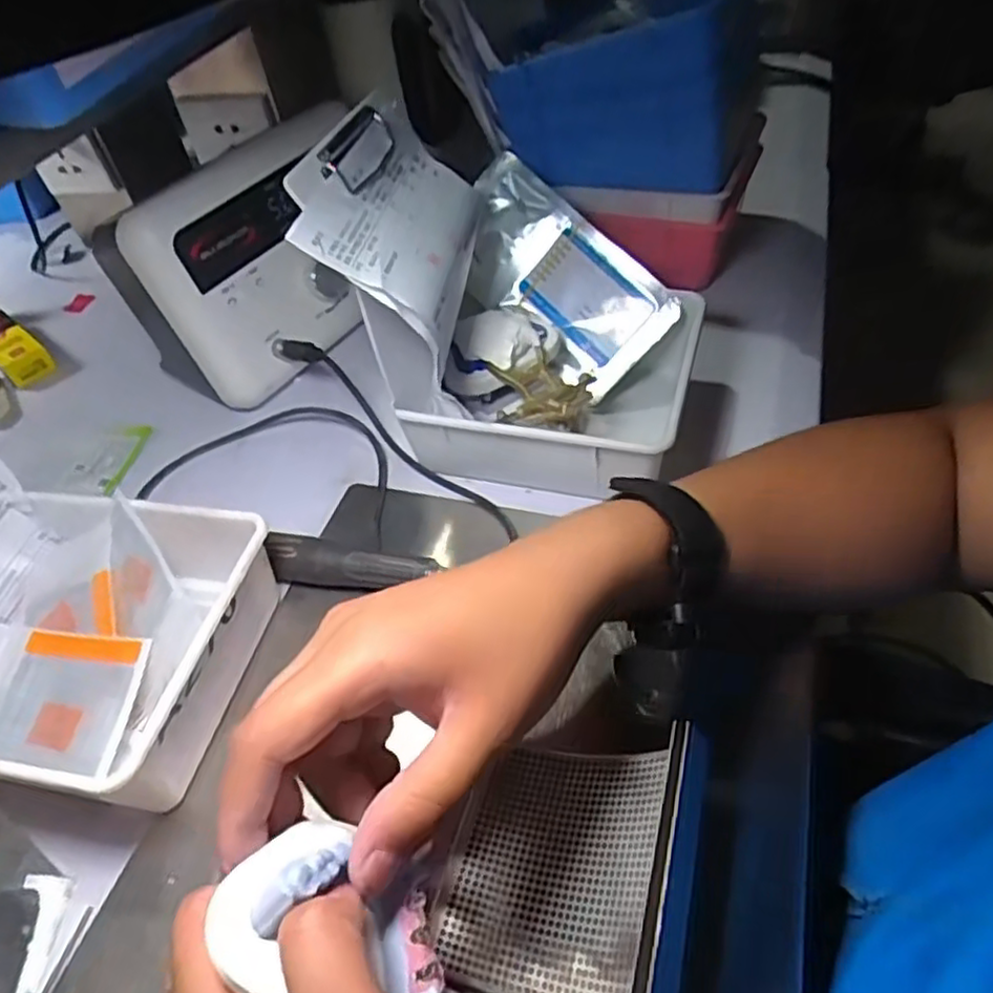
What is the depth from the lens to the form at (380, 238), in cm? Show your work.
Opposite edges: (284, 179), (449, 341)
Physical span across the view ≈ 13.1 cm
Span in the image = √((449 - 284)² + (341 - 179)²) = 231 px
Focal length ≈ 720 px
Distance = focal length · physical span / span in the image = 720 · 13.1 / 231 = 40.8 cm
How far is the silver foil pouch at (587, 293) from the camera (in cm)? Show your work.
Opposite edges: (474, 184), (657, 343)
Physical span across the view ≈ 17.5 cm
Span in the image = √((657 - 474)² + (343 - 184)²) = 242 px
Distance = focal length · physical span / span in the image = 720 · 17.5 / 242 = 52.1 cm
